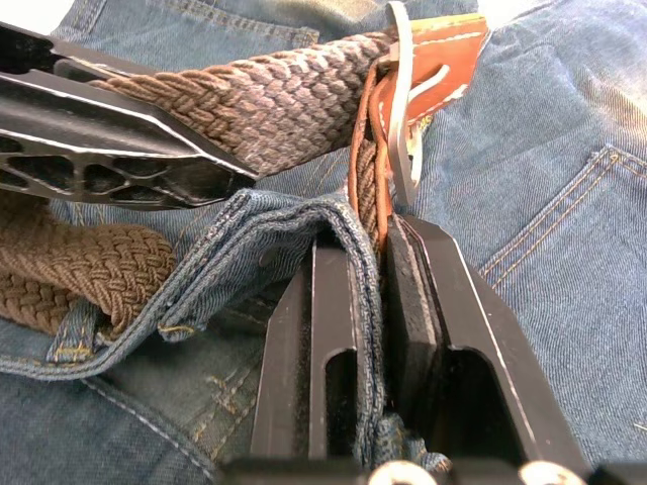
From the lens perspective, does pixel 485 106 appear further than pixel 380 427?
Yes

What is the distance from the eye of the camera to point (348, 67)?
10.1 centimetres

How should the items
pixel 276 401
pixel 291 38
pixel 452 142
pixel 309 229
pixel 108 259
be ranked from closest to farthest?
1. pixel 276 401
2. pixel 309 229
3. pixel 108 259
4. pixel 452 142
5. pixel 291 38

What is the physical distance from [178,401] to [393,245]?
0.267ft

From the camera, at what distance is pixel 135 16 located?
0.24 m

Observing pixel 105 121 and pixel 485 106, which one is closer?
pixel 105 121

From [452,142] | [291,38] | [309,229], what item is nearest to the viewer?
[309,229]

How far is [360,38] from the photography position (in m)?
0.10

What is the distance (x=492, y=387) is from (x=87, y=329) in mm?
104

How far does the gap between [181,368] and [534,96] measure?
0.580 ft

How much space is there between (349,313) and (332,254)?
1.3 cm

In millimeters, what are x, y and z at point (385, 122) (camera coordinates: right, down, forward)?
(14, -27, 91)

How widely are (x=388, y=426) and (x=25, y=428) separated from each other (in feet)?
0.36

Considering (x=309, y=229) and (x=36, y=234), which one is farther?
(x=36, y=234)

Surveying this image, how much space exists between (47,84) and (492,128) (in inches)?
6.05

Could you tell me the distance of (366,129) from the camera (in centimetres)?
9.0

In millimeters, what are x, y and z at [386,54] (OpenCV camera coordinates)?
(15, -45, 97)

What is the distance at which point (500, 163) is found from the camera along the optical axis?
0.511 ft

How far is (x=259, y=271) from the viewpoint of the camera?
0.303 feet

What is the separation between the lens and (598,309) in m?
0.12

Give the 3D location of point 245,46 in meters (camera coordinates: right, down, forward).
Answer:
(-0.044, -0.109, 0.222)

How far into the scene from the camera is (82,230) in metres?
0.12

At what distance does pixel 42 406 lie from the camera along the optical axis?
115 mm
